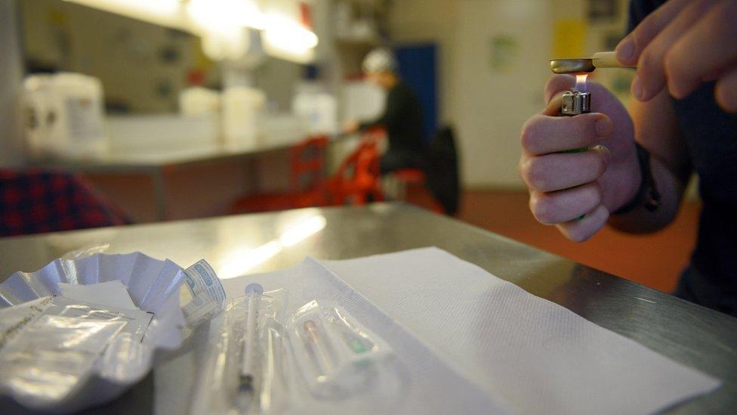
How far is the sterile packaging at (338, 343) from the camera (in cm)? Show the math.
Edge pixels: (292, 349), (391, 349)
Actual span: about 7.0 cm
Apparent span = 391 - 292 = 99 px
Focal length: about 470 px
Depth = focal length * actual span / apparent span = 470 * 7.0 / 99 = 33.2 cm
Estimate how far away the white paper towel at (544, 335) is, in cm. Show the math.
Edge pixels: (329, 260), (654, 414)
Actual span: about 26.8 cm
Apparent span = sqrt((654 - 329)^2 + (414 - 260)^2) = 360 px
Depth = focal length * actual span / apparent span = 470 * 26.8 / 360 = 35.0 cm
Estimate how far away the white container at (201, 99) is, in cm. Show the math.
Edge pixels: (178, 101), (220, 101)
Actual span: about 23.0 cm
Apparent span = 220 - 178 = 42 px
Depth = focal length * actual span / apparent span = 470 * 23.0 / 42 = 257.4 cm
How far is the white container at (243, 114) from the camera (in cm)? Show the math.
Edge pixels: (242, 86), (242, 148)
Actual span: about 35.7 cm
Apparent span = 148 - 86 = 62 px
Depth = focal length * actual span / apparent span = 470 * 35.7 / 62 = 270.6 cm
